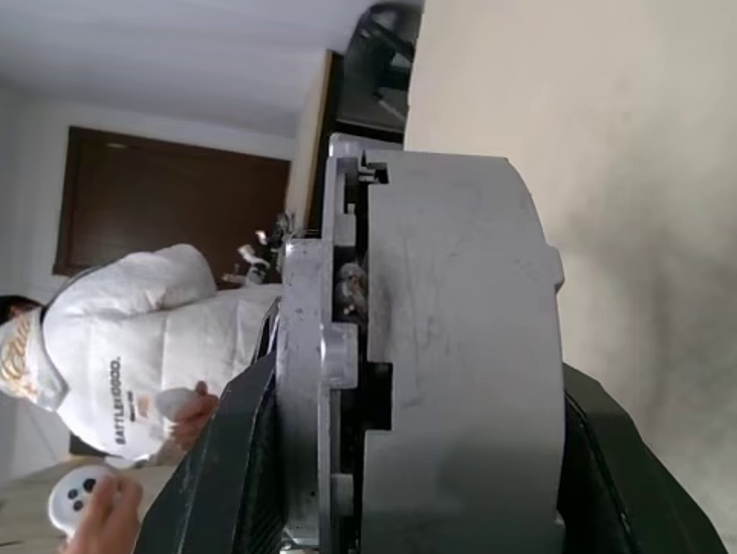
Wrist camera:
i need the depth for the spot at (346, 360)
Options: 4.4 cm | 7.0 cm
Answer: 7.0 cm
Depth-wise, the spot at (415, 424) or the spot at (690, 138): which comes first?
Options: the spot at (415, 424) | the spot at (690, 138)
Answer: the spot at (415, 424)
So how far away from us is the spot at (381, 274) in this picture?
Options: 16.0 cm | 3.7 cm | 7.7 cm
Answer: 7.7 cm
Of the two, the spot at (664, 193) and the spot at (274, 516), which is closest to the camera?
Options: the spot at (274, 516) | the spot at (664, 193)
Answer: the spot at (274, 516)
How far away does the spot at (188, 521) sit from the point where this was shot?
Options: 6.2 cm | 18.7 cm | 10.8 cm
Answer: 6.2 cm
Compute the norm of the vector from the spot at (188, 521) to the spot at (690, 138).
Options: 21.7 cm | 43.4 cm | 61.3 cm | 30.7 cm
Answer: 21.7 cm
